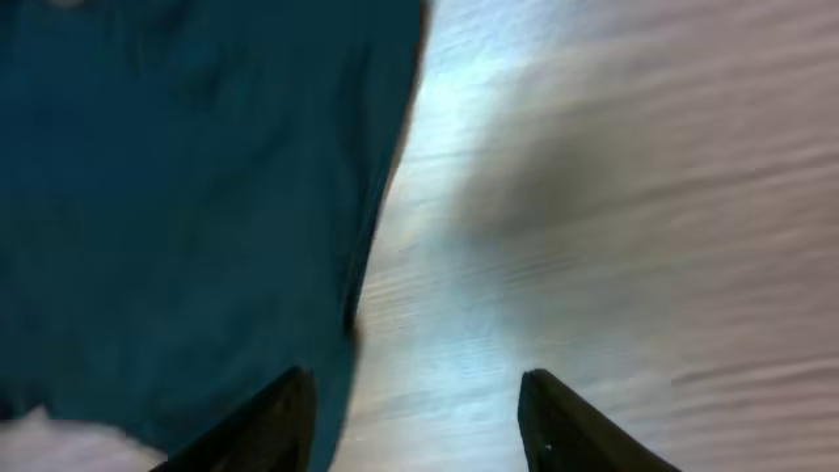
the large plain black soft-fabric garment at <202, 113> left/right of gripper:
Left.
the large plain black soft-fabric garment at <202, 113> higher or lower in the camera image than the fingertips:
Higher.
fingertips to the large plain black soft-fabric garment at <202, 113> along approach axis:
146mm.
